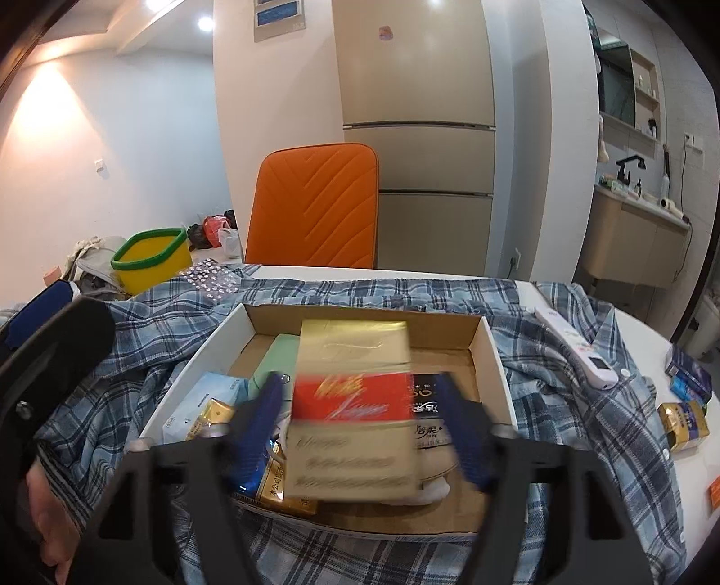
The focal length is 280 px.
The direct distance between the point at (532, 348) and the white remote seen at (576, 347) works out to 1.9 inches.
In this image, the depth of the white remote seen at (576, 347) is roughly 7.8 inches.
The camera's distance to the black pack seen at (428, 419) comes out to 5.2 inches.
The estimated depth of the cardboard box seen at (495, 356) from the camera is 7.5 inches.
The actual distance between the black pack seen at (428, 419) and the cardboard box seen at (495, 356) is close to 3.6 inches.
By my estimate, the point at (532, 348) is 9.0 inches from the camera.
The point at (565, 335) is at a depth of 8.7 inches.
